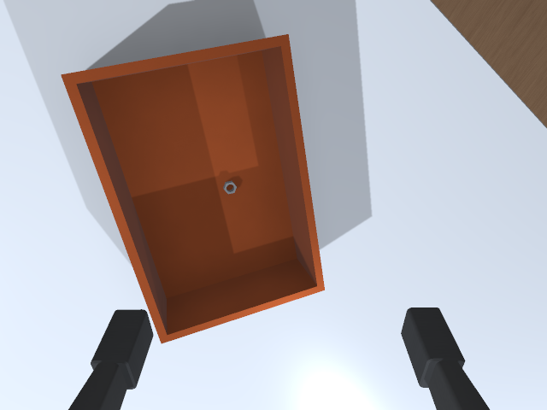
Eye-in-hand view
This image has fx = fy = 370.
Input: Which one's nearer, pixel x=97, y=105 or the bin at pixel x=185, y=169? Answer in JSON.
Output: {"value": "pixel x=97, y=105"}
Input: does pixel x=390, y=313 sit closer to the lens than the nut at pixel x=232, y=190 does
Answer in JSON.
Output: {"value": false}
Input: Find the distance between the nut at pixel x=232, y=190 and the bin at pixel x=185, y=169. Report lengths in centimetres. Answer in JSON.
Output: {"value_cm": 4.3}
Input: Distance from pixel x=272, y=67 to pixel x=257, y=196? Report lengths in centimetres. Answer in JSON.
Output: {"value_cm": 11.0}
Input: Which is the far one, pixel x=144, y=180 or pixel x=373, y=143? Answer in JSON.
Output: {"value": "pixel x=373, y=143"}
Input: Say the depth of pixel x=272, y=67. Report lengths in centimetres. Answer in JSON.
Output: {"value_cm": 27.2}
